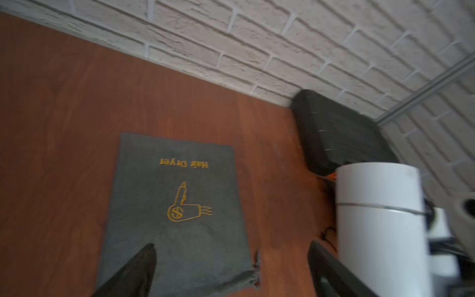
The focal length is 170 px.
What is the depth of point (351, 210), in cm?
18.5
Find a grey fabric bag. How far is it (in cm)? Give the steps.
Position in the image: (175, 205)
Endpoints: (109, 210), (245, 228)
Size in pixels = √((245 - 109)² + (228 - 210)²) = 137 px
Real size ≈ 21.3 cm
Distance = focal length · real size / size in pixels = 170 · 21.3 / 137 = 26.4 cm
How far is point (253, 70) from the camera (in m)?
0.508
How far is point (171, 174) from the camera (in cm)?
29.6
